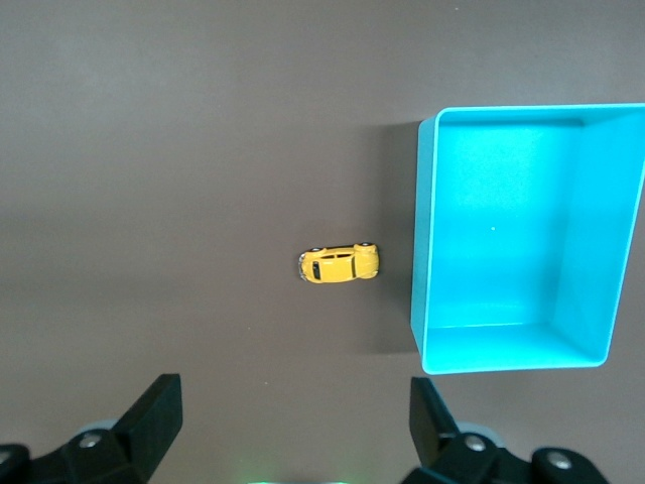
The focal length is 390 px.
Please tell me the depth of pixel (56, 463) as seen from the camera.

9.9 cm

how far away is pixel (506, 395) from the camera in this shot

62.0 cm

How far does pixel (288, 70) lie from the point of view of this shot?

48.0 cm

